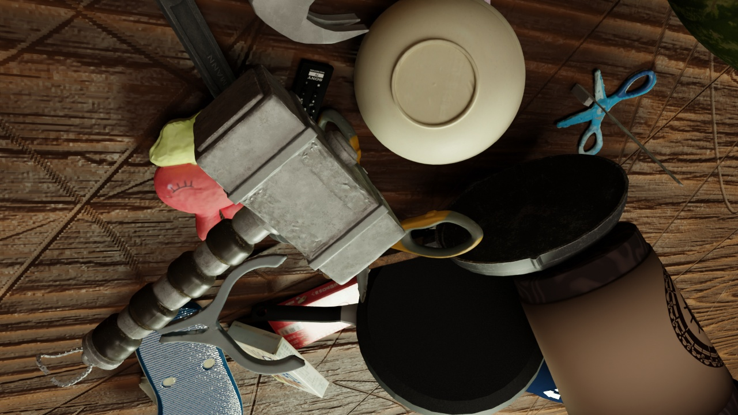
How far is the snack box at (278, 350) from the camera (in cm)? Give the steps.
Edges: (236, 321), (321, 398)
Physical span parallel to the image plane ~ 15.0 cm
Span in pixels = sqrt((321 - 236)**2 + (398 - 321)**2) = 115 px
Focal length ~ 530 px
Distance from the camera = focal length * physical span / span in pixels = 530 * 15.0 / 115 = 69.1 cm
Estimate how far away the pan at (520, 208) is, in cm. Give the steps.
Edges: (437, 243), (627, 178)
Physical span parallel to the image plane ~ 22.4 cm
Span in pixels = sqrt((627 - 437)**2 + (243 - 178)**2) = 201 px
Distance from the camera = focal length * physical span / span in pixels = 530 * 22.4 / 201 = 59.1 cm
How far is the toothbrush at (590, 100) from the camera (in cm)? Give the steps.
Edges: (574, 84), (680, 185)
Physical span parallel to the image plane ~ 15.0 cm
Span in pixels = sqrt((680 - 574)**2 + (185 - 84)**2) = 146 px
Distance from the camera = focal length * physical span / span in pixels = 530 * 15.0 / 146 = 54.5 cm
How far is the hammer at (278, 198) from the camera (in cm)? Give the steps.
Edges: (60, 386), (344, 137)
Physical span parallel to the image plane ~ 31.9 cm
Span in pixels = sqrt((344 - 60)**2 + (386 - 137)**2) = 378 px
Distance from the camera = focal length * physical span / span in pixels = 530 * 31.9 / 378 = 44.7 cm
